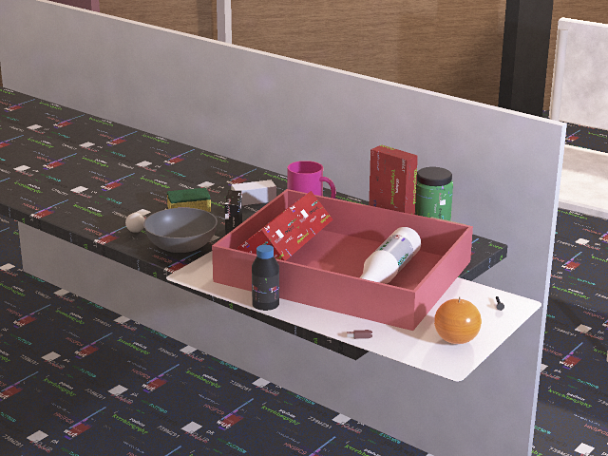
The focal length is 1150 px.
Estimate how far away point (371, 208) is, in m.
2.271
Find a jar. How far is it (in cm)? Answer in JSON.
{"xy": [434, 193], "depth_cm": 227.2}
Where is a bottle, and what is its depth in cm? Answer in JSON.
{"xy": [265, 279], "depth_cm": 201.6}
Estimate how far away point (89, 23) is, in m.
3.138
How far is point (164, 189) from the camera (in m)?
2.540
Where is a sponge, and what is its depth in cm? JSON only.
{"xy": [189, 199], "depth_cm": 240.4}
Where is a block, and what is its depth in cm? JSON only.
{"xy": [256, 192], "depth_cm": 245.8}
